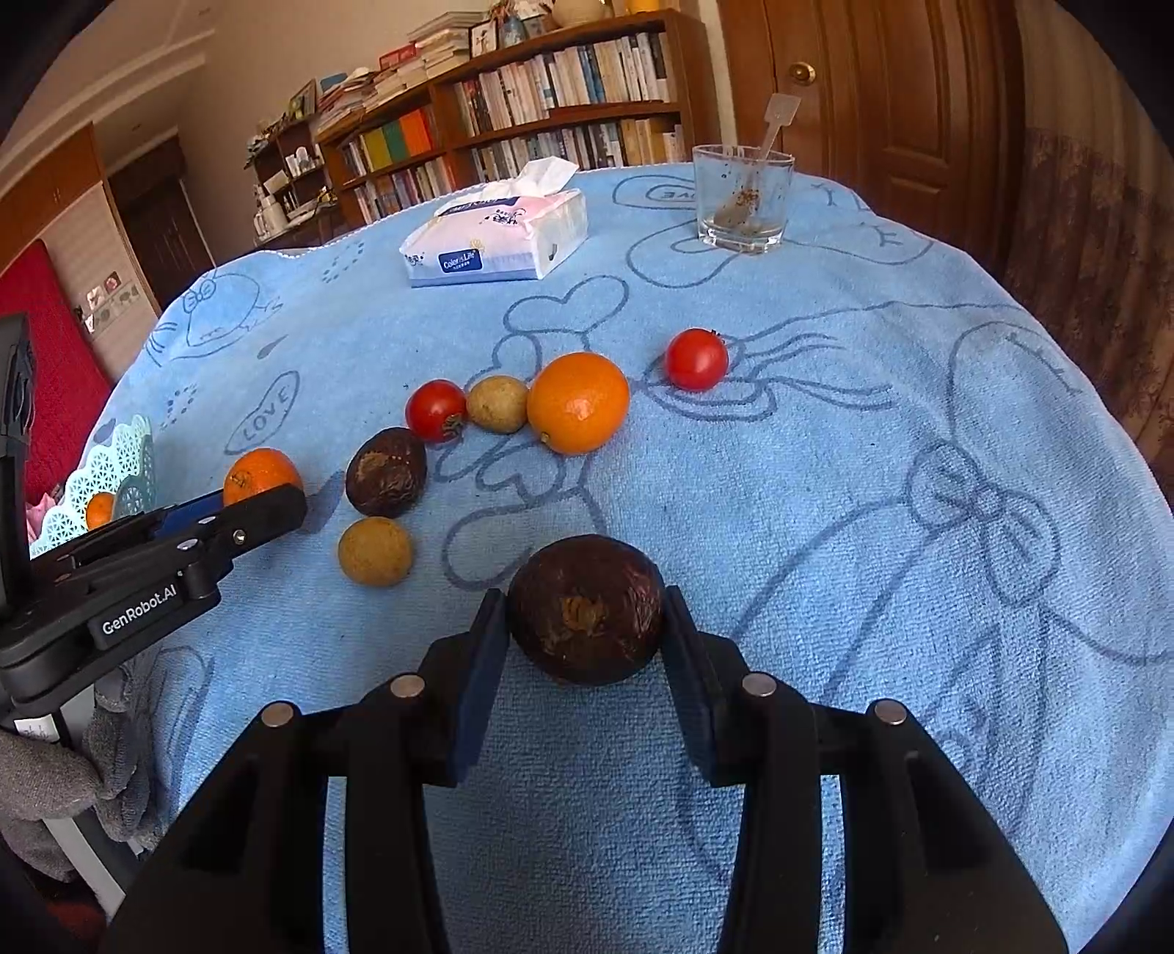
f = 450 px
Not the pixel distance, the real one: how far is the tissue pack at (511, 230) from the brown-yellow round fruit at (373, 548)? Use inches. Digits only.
9

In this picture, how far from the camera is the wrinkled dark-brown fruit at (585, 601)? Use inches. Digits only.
4

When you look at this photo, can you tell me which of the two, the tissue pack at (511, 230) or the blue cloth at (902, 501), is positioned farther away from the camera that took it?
tissue pack

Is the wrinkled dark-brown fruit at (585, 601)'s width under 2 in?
Yes.

